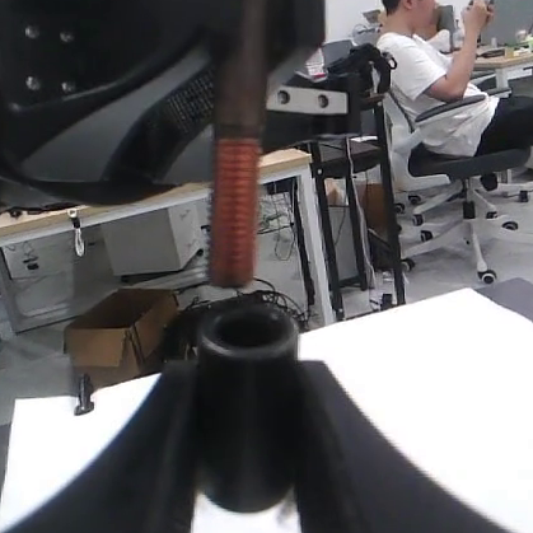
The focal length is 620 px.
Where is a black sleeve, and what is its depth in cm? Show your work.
Position in the image: (246, 406)
Endpoints: (247, 298), (247, 513)
Size in the image = 513 - 298 = 215 px
Real size ≈ 3.7 cm
Distance = focal length · real size / size in the image = 620 · 3.7 / 215 = 10.7 cm
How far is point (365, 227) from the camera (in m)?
2.559
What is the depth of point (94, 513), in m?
0.070
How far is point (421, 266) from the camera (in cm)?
275.0
